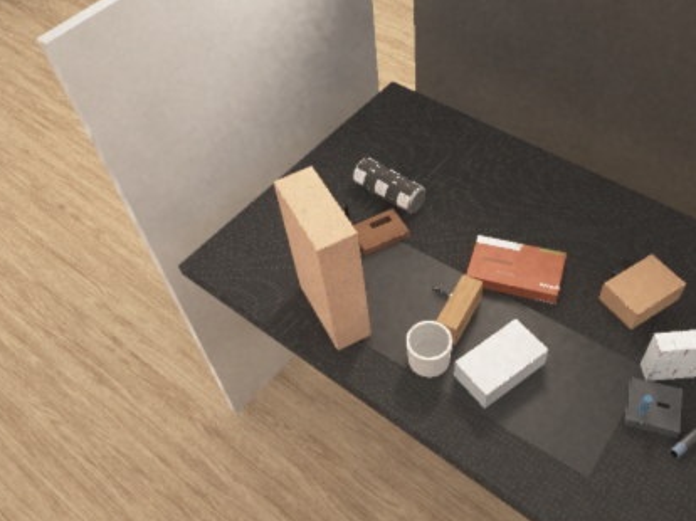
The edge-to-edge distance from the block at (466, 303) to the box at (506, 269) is 0.6 inches.
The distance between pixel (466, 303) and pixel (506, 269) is 4.3 inches.
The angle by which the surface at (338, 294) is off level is 90°.
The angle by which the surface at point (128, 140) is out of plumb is 0°.
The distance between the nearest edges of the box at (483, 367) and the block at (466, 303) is 1.6 inches.
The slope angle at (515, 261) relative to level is 0°.
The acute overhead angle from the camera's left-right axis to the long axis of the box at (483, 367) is 35°.
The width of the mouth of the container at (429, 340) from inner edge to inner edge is 2.4 inches.
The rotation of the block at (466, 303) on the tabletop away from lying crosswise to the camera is 60°.
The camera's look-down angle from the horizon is 52°.
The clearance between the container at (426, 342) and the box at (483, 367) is 0.6 inches.
